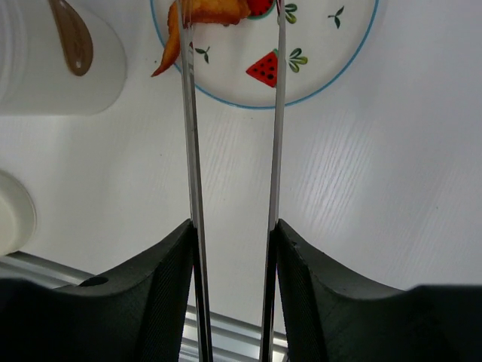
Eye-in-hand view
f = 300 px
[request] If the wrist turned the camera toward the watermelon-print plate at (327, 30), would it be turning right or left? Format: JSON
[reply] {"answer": "right"}
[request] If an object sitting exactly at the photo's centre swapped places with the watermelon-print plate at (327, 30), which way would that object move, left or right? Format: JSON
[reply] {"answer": "right"}
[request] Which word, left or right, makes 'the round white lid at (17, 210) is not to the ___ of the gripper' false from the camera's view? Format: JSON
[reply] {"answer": "left"}
